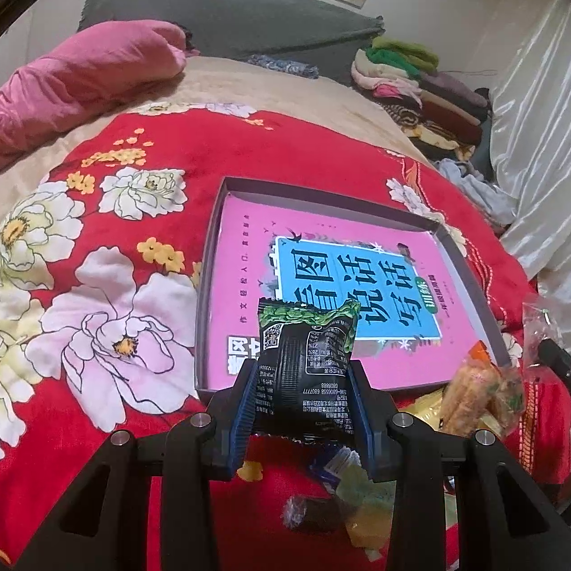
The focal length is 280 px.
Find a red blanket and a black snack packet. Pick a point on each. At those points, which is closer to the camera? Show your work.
Red blanket: pixel (204, 155), depth ≈ 33.1 cm
Black snack packet: pixel (306, 343), depth ≈ 10.8 cm
Compare the depths: 10.8 < 33.1
Closer to the camera: black snack packet
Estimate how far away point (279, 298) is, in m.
0.233
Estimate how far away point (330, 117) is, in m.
0.686
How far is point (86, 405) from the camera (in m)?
0.120
